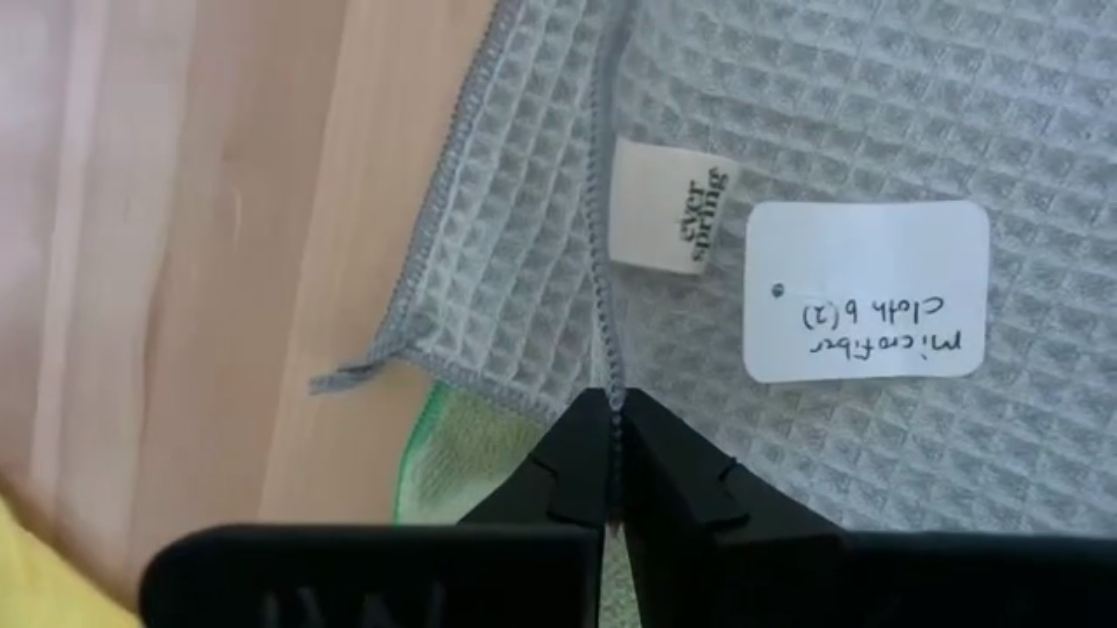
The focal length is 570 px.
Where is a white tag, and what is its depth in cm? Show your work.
Pixel: (672, 206)
Edges: (659, 269), (679, 148)
Apparent size = √((679 - 659)² + (269 - 148)²) = 123 px
Actual size ≈ 2.5 cm
Distance = focal length · actual size / apparent size = 570 · 2.5 / 123 = 11.6 cm
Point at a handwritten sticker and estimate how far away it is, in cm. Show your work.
Pixel: (864, 290)
Edges: (744, 292), (986, 292)
Apparent size = 986 - 744 = 242 px
Actual size ≈ 4.5 cm
Distance = focal length · actual size / apparent size = 570 · 4.5 / 242 = 10.6 cm
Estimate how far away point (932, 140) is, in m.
0.11
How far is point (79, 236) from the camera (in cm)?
17.3
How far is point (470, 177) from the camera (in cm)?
13.1
